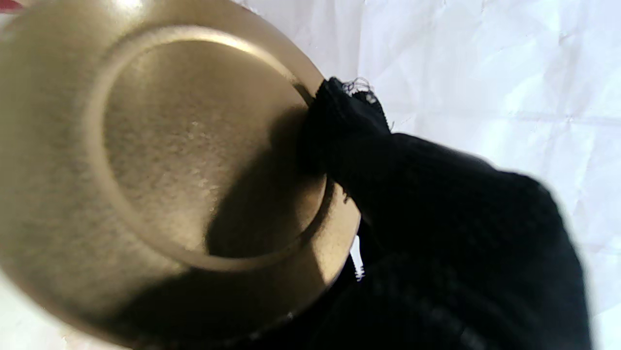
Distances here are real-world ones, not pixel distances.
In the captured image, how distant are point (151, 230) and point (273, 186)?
0.115 ft

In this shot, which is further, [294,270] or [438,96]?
[438,96]

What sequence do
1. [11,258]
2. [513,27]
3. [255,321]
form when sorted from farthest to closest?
[513,27], [255,321], [11,258]

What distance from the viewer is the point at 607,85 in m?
0.21

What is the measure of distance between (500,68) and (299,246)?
23.8cm

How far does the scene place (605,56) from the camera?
21.1 centimetres

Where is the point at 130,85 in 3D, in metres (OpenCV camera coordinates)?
(-0.045, -0.021, 0.064)

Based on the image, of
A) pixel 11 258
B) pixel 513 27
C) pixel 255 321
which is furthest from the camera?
pixel 513 27

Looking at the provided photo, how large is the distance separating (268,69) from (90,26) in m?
0.05

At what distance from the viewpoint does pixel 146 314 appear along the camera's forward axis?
56 millimetres

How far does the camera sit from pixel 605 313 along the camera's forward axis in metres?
0.23

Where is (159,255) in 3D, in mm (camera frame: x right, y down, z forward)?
(-36, 19, 61)

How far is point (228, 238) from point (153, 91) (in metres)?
0.04

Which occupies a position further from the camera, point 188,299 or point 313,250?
point 313,250

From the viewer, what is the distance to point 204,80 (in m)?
0.08

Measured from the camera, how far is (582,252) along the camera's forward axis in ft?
0.74

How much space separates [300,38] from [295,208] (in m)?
0.22

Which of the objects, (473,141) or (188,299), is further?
(473,141)

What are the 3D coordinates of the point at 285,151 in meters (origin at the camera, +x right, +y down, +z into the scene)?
(-0.010, -0.007, 0.090)

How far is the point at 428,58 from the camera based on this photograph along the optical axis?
231 mm

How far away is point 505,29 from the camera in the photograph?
22.1cm

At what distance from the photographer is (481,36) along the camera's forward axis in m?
0.22

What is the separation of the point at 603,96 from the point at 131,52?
31.8 cm
